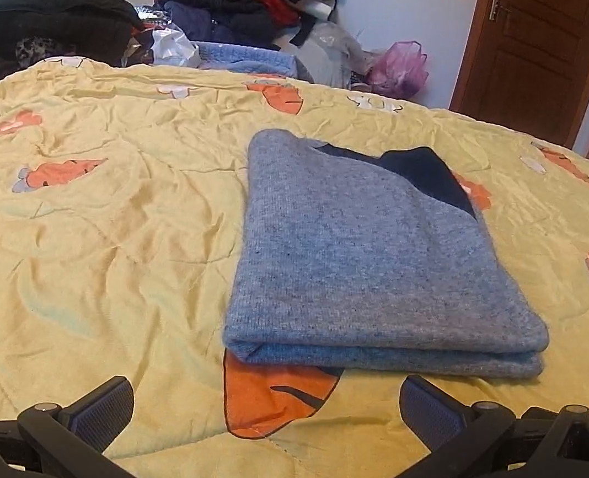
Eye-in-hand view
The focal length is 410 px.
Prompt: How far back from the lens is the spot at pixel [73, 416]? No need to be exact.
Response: 9 centimetres.

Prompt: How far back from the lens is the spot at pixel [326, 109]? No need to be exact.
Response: 61 centimetres.

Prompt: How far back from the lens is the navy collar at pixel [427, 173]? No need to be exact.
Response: 37 centimetres.

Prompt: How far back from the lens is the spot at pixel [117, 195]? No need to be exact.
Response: 33 centimetres.

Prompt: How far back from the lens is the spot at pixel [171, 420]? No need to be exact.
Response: 18 centimetres.

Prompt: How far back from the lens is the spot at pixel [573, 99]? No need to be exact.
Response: 213 centimetres.

